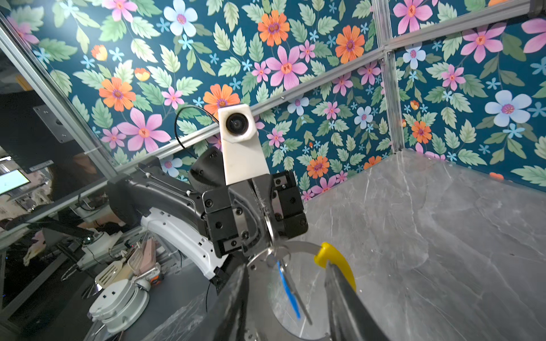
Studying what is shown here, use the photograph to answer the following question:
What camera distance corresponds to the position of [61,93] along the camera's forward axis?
1.730ft

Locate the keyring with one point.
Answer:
(303, 245)

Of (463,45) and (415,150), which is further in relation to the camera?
(415,150)

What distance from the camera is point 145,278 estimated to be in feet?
2.272

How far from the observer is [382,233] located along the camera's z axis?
1.733ft

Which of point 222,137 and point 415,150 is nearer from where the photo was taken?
point 222,137

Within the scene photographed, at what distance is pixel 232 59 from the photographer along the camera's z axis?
623mm

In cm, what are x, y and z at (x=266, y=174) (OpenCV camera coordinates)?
(-2.0, 1.0, 20.1)

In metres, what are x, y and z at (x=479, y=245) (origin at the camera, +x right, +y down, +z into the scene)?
(0.419, 0.167, 0.417)

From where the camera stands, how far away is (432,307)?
361 millimetres

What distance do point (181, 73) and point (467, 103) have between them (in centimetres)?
86.3

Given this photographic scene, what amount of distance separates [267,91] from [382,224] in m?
0.545

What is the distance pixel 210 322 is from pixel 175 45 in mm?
706

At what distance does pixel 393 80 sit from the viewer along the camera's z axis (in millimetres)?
764

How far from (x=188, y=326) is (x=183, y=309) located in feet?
0.206

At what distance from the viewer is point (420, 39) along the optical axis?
23.14 inches

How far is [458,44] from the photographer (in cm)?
52.4

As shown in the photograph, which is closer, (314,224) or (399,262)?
(399,262)
